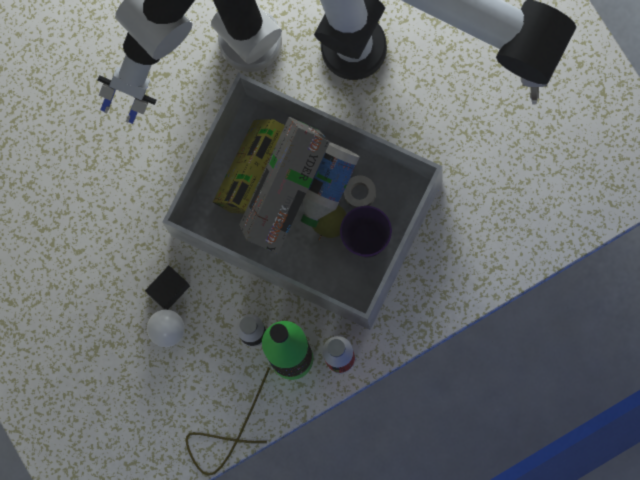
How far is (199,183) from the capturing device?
155.43 inches

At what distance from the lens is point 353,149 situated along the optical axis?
3.959 meters

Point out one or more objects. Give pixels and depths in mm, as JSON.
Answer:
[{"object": "ball", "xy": [165, 328], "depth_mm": 3851}, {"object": "box", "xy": [167, 288], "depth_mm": 3890}]

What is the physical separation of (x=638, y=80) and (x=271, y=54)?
2.184 ft

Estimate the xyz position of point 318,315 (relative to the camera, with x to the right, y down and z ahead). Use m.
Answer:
(-0.003, 0.135, 3.906)

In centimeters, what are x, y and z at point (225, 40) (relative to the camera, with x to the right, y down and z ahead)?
(-16.9, -35.7, 391.8)

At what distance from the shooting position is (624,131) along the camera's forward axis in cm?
393.8

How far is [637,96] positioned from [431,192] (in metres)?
0.429

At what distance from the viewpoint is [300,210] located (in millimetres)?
3943

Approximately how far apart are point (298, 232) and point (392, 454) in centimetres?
71.3

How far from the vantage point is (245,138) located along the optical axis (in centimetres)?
395.0

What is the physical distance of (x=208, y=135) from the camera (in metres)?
3.859

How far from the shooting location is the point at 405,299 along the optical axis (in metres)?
3.902

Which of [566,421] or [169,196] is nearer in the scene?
[169,196]

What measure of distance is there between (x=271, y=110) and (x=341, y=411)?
0.780m

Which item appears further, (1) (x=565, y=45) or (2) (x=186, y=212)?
(2) (x=186, y=212)

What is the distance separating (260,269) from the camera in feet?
12.523

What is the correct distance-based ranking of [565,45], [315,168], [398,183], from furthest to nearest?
[398,183] > [315,168] > [565,45]
